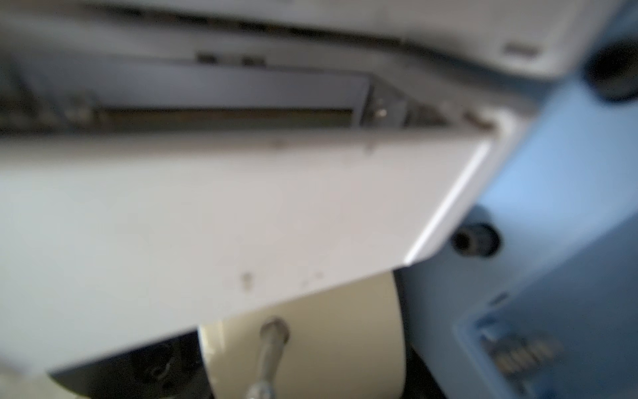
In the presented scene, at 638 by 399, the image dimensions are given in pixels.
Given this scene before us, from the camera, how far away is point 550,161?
57 millimetres

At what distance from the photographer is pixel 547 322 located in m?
0.066

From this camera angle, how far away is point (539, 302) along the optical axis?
67 mm

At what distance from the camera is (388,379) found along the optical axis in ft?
0.204

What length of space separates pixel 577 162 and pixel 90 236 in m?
0.103

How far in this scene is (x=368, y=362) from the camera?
7.2 cm

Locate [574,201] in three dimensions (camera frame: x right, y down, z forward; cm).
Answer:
(6.6, 0.0, 5.6)

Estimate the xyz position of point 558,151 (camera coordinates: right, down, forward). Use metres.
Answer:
(0.061, -0.012, 0.056)

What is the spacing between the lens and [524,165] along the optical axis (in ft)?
0.203

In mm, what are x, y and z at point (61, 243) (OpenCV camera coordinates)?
(-42, 7, 37)

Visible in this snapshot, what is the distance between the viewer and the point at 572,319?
6.1cm

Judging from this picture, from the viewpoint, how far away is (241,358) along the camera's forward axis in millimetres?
85

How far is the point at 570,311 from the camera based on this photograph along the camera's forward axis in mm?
62
